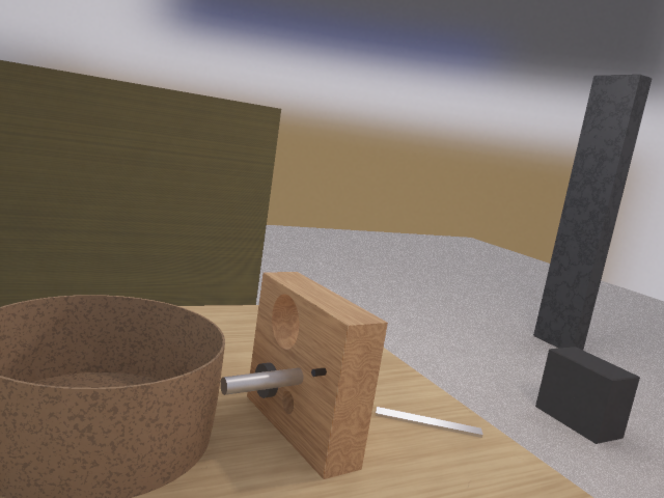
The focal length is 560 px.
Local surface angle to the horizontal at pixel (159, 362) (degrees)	87
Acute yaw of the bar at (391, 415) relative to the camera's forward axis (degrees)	84
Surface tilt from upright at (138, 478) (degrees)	5
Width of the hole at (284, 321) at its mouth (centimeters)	5
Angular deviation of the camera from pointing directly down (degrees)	79
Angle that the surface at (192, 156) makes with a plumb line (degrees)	0
